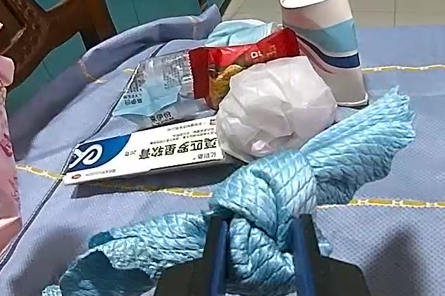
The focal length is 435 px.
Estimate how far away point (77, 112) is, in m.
0.411
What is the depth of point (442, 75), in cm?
34.3
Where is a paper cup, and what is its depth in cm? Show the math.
Pixel: (327, 43)
Endpoints: (301, 52), (358, 41)
Apparent size = √((358 - 301)² + (52 - 41)²) = 58 px
True size ≈ 4.3 cm
Depth = focal length × true size / apparent size = 435 × 4.3 / 58 = 32.2 cm
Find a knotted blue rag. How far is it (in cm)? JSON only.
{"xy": [270, 198], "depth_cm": 13.6}
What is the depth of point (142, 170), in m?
0.296
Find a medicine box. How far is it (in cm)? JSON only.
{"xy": [150, 151], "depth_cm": 30.6}
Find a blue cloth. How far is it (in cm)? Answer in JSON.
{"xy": [410, 248], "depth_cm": 22.1}
